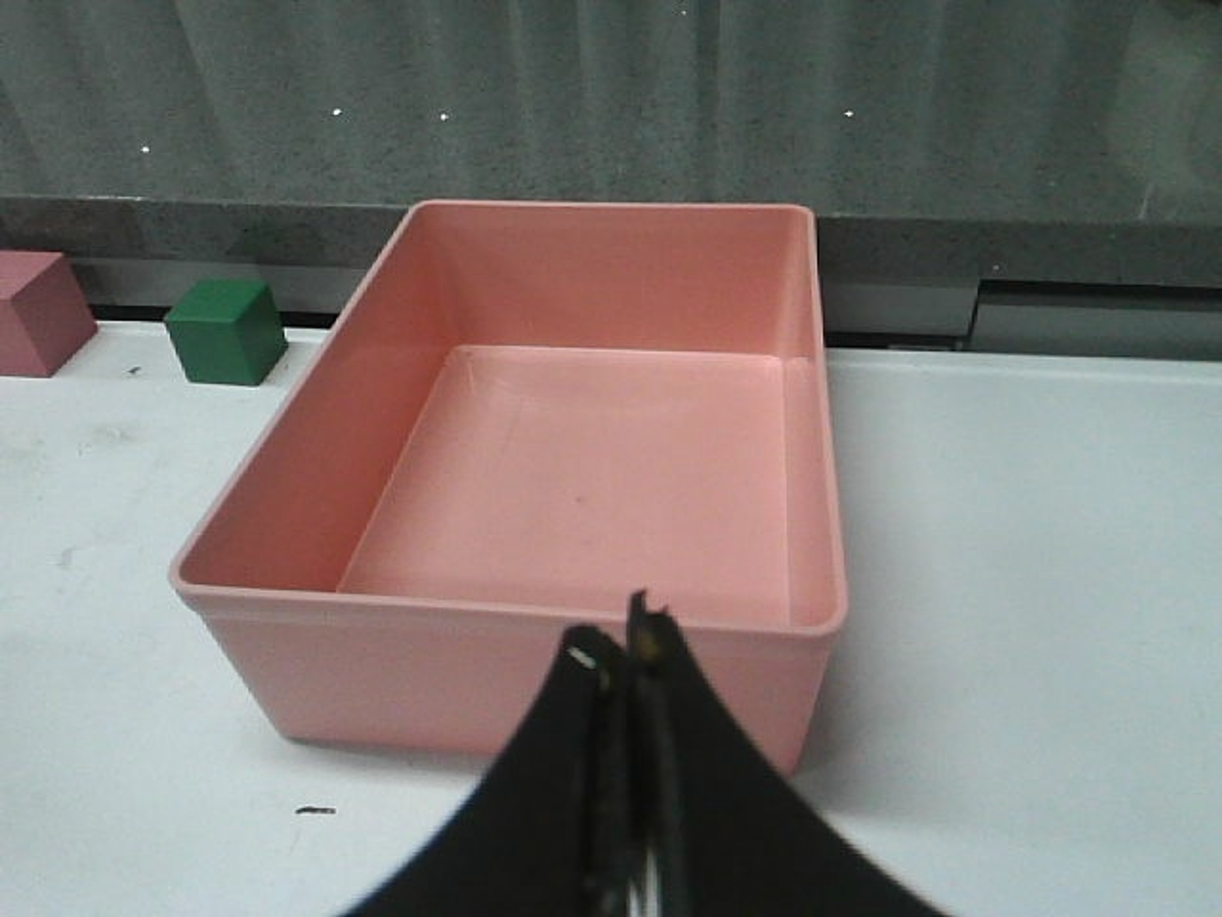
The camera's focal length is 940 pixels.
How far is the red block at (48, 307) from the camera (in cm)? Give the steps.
True size ~ 8.1 cm
Endpoints: (48, 253), (48, 375)
Size in the image = 375 - 253 = 122 px
Depth = focal length * true size / size in the image = 940 * 8.1 / 122 = 62.4 cm
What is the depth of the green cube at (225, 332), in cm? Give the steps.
True size ~ 6.7 cm
Endpoints: (225, 279), (225, 383)
Size in the image = 383 - 279 = 104 px
Depth = focal length * true size / size in the image = 940 * 6.7 / 104 = 60.6 cm
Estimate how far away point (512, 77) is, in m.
0.77
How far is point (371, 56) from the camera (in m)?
0.82
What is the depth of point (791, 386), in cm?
53.2
